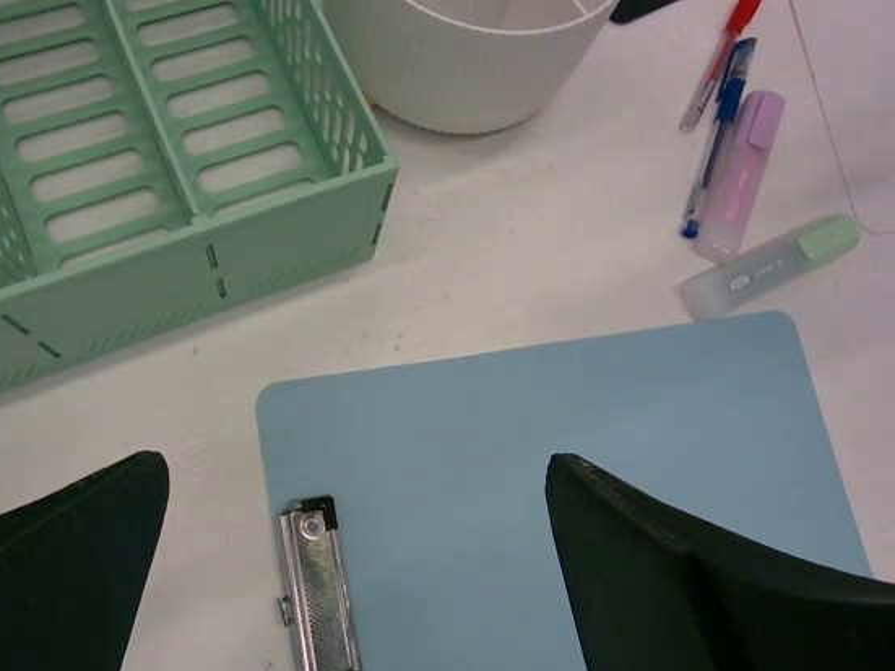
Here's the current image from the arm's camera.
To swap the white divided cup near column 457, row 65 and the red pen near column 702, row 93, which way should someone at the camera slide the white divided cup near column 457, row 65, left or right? right
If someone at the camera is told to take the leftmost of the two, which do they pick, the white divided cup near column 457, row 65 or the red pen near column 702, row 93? the white divided cup
